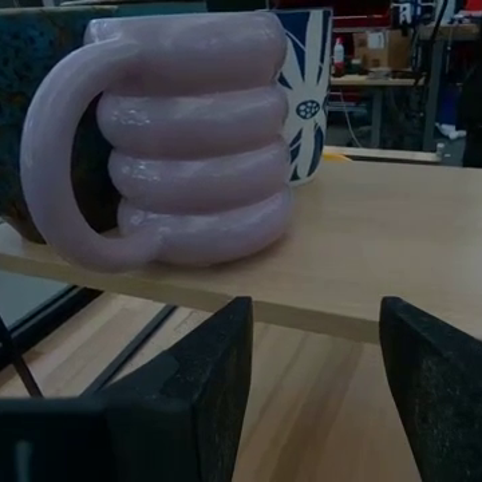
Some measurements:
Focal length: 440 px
- forward reach from fingertips to the shelved white ceramic mug at x=303, y=81: 180 millimeters.
